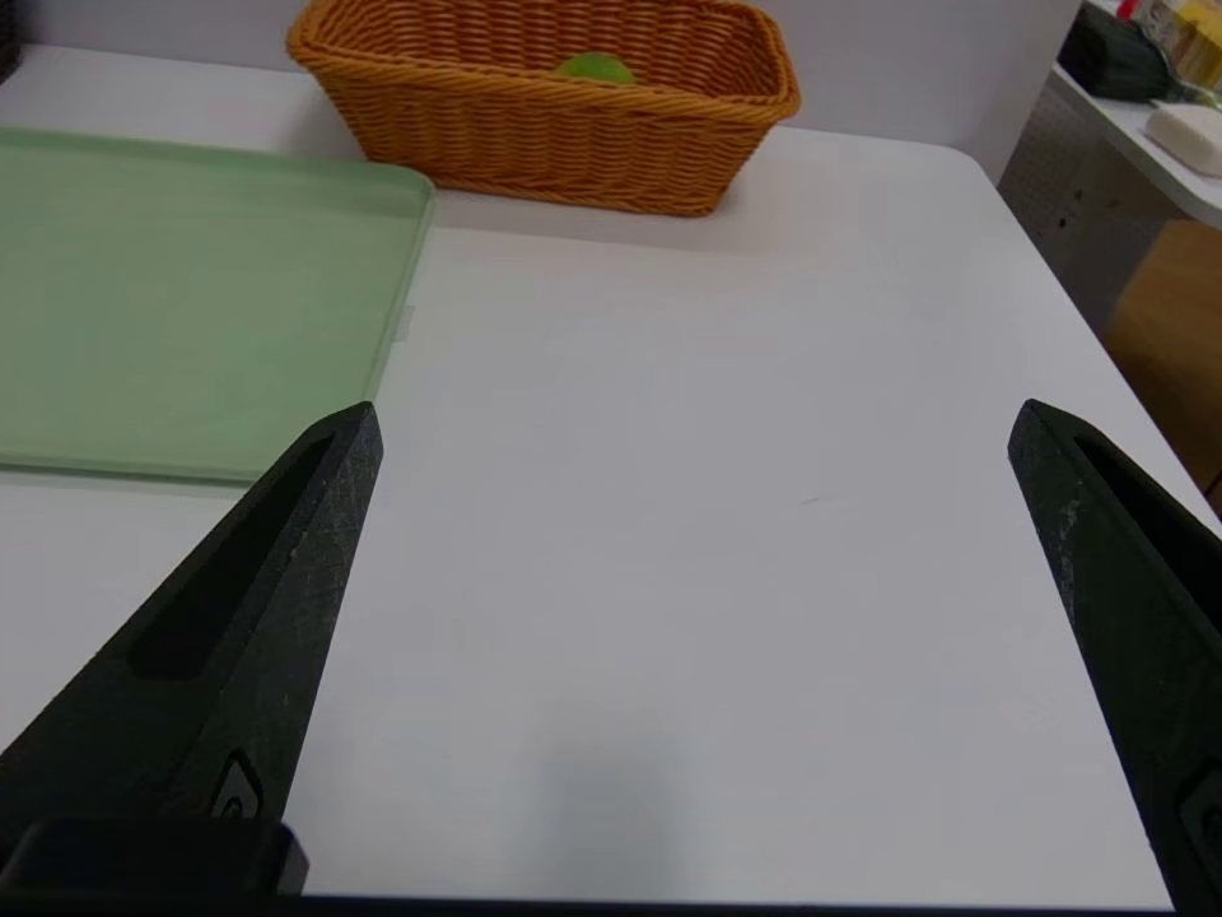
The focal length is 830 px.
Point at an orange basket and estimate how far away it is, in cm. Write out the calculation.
Position in the image: (430, 68)
Edge pixels: (336, 107), (797, 107)
Size in pixels = 797 - 336 = 461 px
Real size: about 26.4 cm
Depth = focal length * real size / size in pixels = 830 * 26.4 / 461 = 47.5 cm
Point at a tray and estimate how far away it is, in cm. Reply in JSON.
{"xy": [97, 303], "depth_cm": 40.2}
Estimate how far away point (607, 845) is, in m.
0.250
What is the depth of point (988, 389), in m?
0.441
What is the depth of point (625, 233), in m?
0.513
